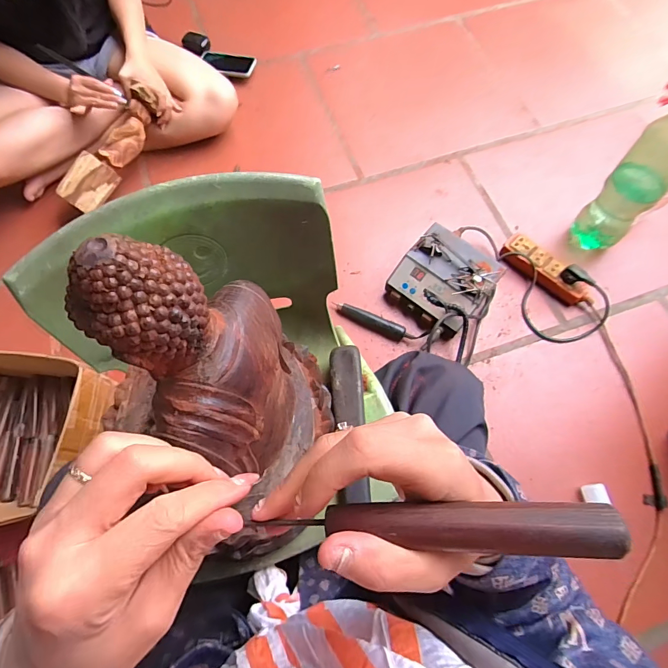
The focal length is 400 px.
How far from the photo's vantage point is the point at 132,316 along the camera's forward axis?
0.167m

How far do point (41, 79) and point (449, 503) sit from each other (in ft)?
3.833

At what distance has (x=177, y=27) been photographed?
111.2 cm

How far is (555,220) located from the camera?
0.875m

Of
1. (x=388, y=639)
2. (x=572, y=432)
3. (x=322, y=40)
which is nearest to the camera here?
(x=388, y=639)

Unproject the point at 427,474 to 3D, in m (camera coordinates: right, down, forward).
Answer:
(0.039, 0.058, 0.163)

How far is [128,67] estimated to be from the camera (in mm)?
836

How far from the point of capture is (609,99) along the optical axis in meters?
0.998

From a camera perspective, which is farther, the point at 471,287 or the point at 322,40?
the point at 322,40

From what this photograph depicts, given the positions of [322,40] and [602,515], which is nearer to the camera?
[602,515]

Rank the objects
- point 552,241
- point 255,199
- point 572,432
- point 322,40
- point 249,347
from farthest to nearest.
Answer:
point 322,40, point 552,241, point 572,432, point 255,199, point 249,347

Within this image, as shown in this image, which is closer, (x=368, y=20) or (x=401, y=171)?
(x=401, y=171)

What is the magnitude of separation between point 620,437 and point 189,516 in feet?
2.548

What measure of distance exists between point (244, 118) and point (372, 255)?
51.4 cm

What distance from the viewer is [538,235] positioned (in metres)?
0.898

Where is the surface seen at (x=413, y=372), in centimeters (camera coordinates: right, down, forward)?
(11.2, 5.4, 55.5)

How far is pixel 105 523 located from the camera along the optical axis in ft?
0.520

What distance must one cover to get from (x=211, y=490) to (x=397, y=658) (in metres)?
0.153

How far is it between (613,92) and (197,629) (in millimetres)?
1401

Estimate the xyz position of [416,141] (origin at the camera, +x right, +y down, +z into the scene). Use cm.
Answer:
(20.2, -47.0, 96.9)

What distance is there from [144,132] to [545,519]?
1.038 meters

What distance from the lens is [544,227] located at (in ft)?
2.914

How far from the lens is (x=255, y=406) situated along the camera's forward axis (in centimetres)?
24.1
